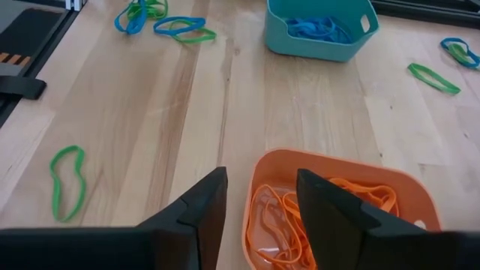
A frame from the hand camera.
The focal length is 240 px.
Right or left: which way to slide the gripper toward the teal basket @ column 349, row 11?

Right

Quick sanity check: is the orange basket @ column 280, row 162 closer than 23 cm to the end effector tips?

Yes

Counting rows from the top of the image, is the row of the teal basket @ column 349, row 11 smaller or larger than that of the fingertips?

Smaller

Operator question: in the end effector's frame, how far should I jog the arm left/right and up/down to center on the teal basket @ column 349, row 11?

Right: 15.8 cm, then up: 10.6 cm

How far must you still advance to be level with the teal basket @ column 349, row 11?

~32.6 cm

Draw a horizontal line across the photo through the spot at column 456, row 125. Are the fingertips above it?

No

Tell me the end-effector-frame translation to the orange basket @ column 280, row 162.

Right: 2.5 cm, then down: 4.2 cm, then forward: 10.0 cm

